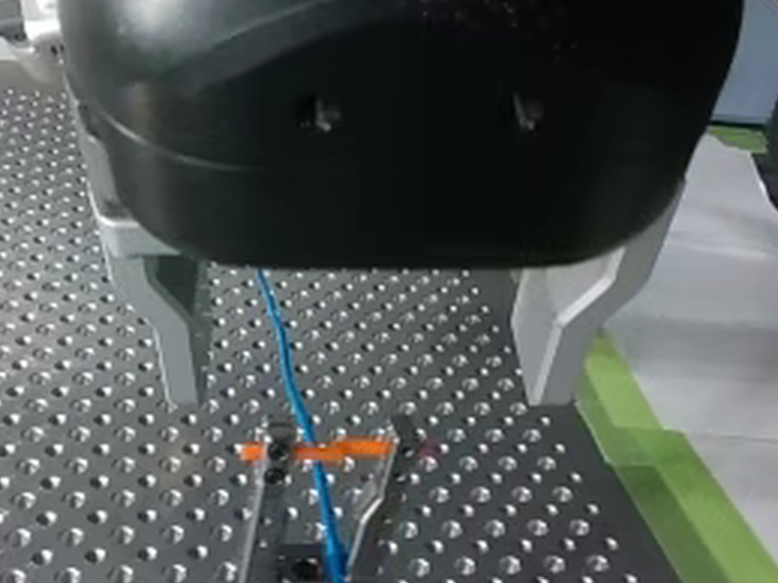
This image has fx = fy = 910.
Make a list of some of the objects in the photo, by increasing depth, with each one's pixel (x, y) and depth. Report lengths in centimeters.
- orange tape: [370, 449], 18.9 cm
- small black screw: [307, 569], 21.3 cm
- green tape: [752, 139], 87.6 cm

